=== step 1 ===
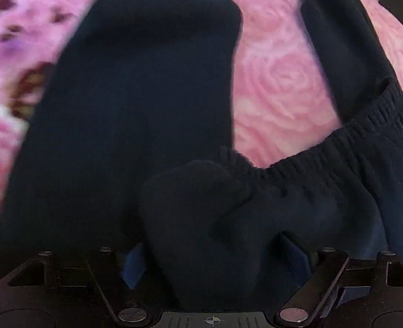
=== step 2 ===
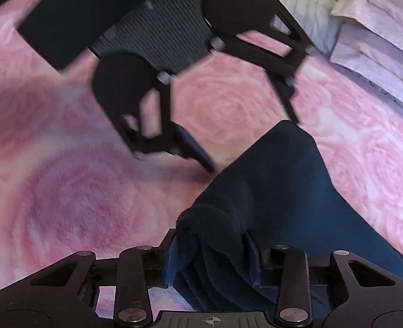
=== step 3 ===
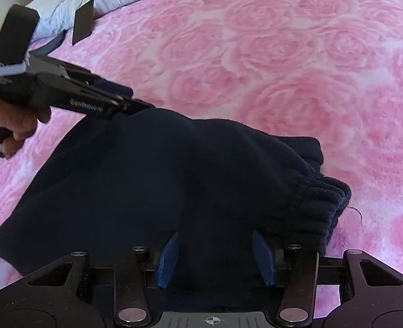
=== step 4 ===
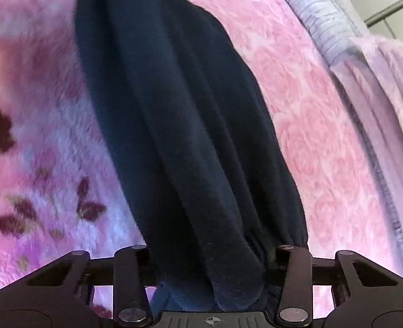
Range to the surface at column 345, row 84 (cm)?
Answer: Depth: 63.9 centimeters.
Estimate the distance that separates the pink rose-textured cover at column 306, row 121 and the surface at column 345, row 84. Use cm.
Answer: Best guess: 37.1 centimeters.
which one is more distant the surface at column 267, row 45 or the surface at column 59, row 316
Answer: The surface at column 267, row 45, I'd say.
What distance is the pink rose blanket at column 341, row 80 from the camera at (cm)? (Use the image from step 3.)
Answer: Maybe 25.2 centimeters.
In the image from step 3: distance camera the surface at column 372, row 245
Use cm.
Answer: The camera is 15.4 centimeters from the surface at column 372, row 245.
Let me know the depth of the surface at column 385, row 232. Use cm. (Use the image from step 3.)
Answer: The depth is 15.4 centimeters.
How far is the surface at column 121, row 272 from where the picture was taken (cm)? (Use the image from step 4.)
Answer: About 7.5 centimeters.
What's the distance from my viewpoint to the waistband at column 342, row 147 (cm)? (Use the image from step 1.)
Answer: The camera is 17.3 centimeters from the waistband at column 342, row 147.
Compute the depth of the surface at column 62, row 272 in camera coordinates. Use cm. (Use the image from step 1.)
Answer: 7.6 centimeters, roughly.
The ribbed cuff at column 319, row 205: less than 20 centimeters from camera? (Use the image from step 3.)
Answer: Yes.
